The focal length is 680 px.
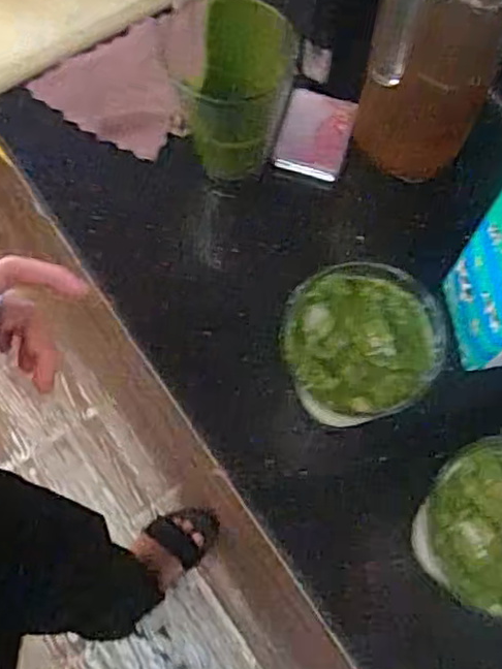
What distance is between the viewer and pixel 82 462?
1.37m

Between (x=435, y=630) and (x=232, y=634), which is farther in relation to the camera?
(x=232, y=634)

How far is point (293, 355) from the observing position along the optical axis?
394 mm

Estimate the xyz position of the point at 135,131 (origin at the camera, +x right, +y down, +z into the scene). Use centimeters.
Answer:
(-9.6, -17.2, 57.5)

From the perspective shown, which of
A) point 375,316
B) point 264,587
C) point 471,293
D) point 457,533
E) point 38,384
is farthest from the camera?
point 38,384

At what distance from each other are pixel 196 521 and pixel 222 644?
21.5cm

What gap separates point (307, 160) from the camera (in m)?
0.57

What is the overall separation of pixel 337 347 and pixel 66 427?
3.541ft

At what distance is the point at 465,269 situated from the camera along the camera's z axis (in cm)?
47.6

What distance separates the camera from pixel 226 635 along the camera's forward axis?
4.156ft

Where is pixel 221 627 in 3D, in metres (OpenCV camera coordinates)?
(-0.048, 0.521, 1.267)

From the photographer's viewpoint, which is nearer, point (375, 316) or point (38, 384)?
point (375, 316)

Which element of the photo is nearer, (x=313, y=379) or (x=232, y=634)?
(x=313, y=379)

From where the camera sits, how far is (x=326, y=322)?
0.40 metres

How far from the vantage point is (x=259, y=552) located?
1265 millimetres

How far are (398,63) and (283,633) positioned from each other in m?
1.09

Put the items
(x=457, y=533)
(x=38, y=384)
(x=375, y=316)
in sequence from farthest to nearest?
(x=38, y=384)
(x=375, y=316)
(x=457, y=533)

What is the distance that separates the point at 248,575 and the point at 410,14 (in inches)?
42.48

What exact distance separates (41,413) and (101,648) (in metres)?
0.44

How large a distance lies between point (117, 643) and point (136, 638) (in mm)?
34

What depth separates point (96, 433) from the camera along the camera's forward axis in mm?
1368

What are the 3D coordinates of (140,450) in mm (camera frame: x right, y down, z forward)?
(-206, 219, 1347)

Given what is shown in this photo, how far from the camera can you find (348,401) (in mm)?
380
